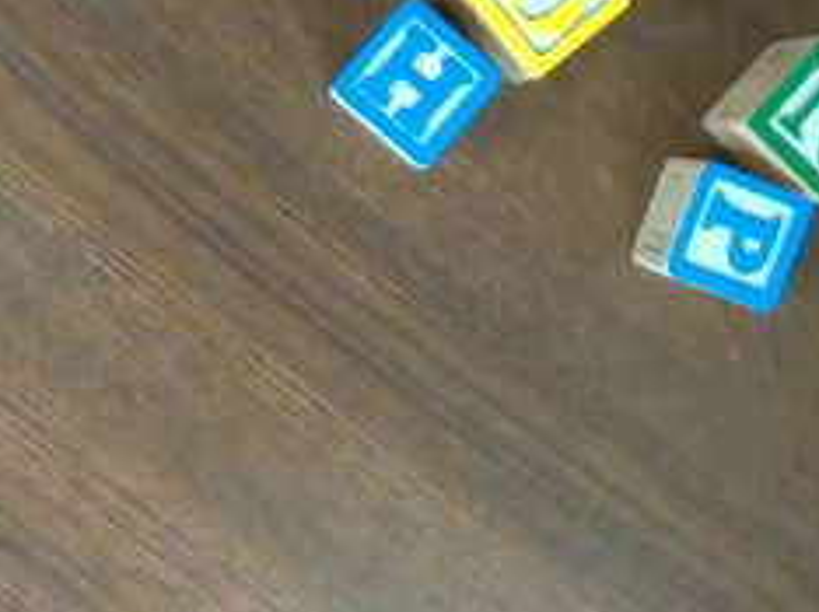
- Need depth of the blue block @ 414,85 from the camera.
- 27.1 cm.
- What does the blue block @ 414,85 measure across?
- 2.9 cm.
